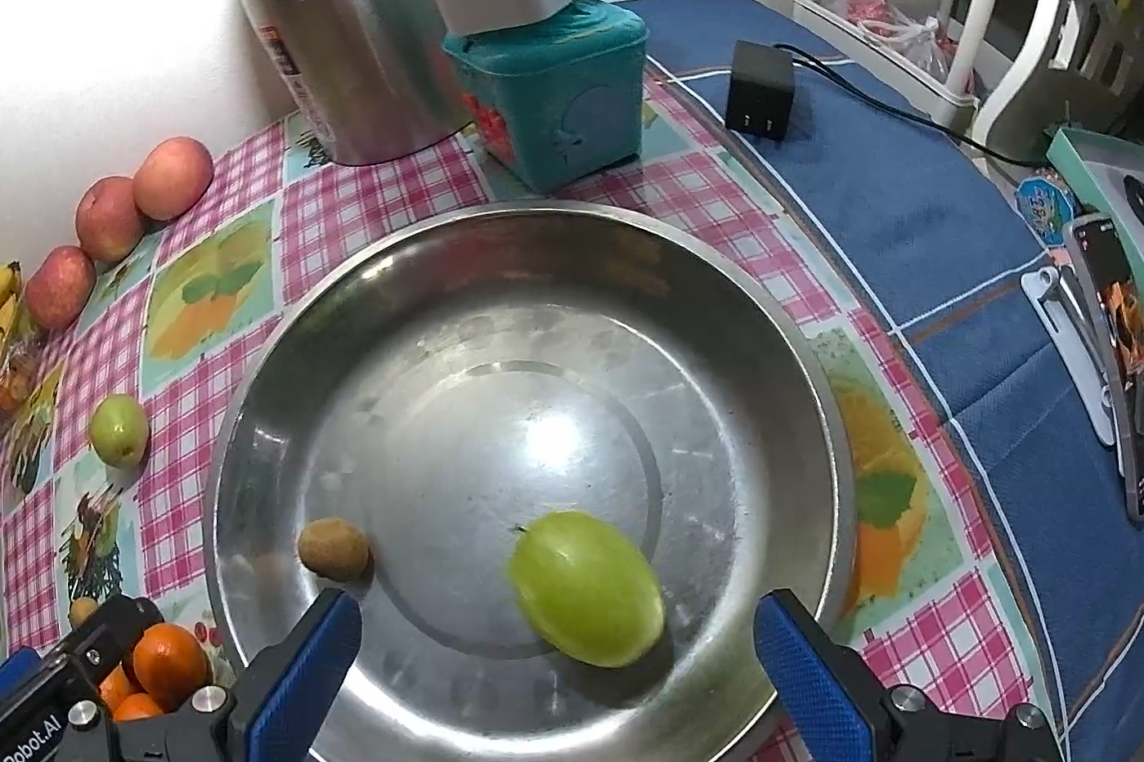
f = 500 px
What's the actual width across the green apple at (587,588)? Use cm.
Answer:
That'd be about 4.0 cm.
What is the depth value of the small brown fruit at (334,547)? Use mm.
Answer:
Its depth is about 166 mm.
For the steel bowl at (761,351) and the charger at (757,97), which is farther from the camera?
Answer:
The charger is deeper.
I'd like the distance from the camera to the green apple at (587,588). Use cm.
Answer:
I'd estimate 13.7 cm.
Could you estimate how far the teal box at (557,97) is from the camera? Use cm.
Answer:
I'd estimate 17.7 cm.
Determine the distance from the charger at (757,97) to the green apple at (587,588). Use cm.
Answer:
Roughly 26.7 cm.
